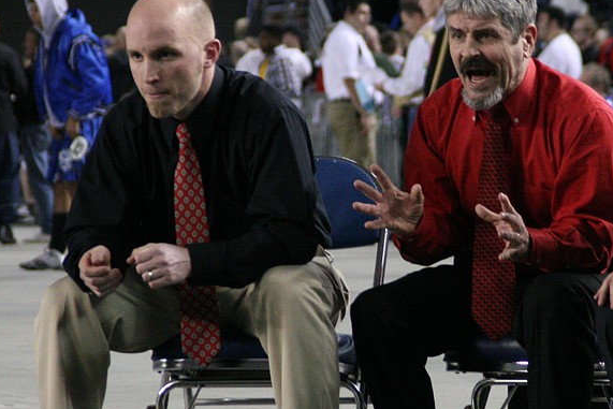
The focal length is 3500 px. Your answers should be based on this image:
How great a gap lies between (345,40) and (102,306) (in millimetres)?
19709

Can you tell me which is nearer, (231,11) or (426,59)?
(426,59)

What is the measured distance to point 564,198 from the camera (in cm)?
792

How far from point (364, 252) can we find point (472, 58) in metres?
18.5

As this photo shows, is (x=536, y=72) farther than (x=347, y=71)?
No

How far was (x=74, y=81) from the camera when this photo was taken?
20731 millimetres

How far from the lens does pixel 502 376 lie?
307 inches

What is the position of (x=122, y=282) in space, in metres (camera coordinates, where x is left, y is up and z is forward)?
(0.42, -0.18, 7.94)

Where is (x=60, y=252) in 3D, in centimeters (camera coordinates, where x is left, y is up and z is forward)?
(166, -33, 2362)

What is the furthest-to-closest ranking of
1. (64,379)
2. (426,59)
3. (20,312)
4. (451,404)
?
1. (426,59)
2. (20,312)
3. (451,404)
4. (64,379)

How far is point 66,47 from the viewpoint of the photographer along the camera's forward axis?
20781 millimetres

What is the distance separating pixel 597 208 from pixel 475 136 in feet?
1.52

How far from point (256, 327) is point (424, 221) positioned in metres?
0.54

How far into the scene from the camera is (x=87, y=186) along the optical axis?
26.6 feet

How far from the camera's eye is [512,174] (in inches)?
321

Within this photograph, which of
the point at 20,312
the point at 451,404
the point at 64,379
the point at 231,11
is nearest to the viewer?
the point at 64,379

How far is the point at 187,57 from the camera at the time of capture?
315 inches

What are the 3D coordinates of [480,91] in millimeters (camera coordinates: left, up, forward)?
(-402, 261, 8081)

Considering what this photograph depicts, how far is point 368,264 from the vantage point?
77.6 ft

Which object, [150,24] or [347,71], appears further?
[347,71]

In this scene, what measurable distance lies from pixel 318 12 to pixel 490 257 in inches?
1396

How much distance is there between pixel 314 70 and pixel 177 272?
29674 mm

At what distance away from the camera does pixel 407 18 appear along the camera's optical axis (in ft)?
93.0
